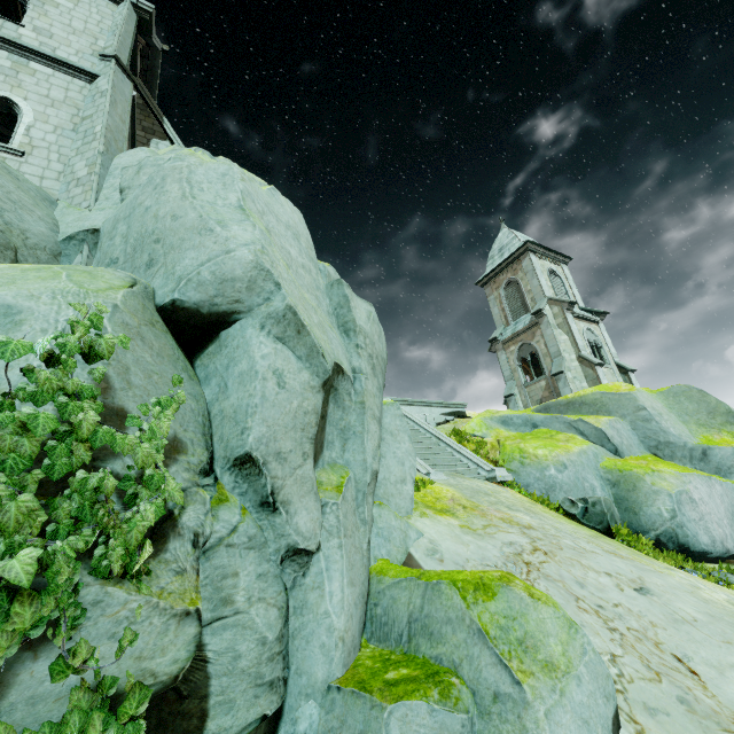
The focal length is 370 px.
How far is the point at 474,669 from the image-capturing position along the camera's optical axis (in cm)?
377

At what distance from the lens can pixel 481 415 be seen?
17391 millimetres

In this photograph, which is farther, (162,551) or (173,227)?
(173,227)

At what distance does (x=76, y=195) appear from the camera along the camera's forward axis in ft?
31.5

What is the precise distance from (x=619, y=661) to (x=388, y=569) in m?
2.90

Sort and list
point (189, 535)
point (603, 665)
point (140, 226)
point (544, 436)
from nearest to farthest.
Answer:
point (189, 535) → point (603, 665) → point (140, 226) → point (544, 436)

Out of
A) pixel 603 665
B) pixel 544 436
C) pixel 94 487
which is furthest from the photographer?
pixel 544 436

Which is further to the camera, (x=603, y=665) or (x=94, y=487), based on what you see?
(x=603, y=665)

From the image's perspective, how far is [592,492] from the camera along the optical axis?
1238 cm

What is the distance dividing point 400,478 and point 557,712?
4.01m

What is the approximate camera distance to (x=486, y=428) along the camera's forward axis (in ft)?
54.4

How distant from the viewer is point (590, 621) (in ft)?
16.4

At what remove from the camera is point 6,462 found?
2.03 metres

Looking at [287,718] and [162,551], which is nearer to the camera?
[162,551]

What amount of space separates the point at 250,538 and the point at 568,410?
18392mm

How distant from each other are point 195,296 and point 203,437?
1598 millimetres

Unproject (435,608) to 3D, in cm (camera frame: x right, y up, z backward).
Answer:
(80, -283, -430)

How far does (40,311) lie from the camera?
113 inches

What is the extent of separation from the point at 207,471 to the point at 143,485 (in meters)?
1.10

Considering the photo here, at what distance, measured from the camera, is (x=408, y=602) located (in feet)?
15.0

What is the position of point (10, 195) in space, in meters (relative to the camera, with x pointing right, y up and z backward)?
(-7.50, 3.61, -7.73)

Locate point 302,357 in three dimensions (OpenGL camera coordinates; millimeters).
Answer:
(-797, 120, -4512)

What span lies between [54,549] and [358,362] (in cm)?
460
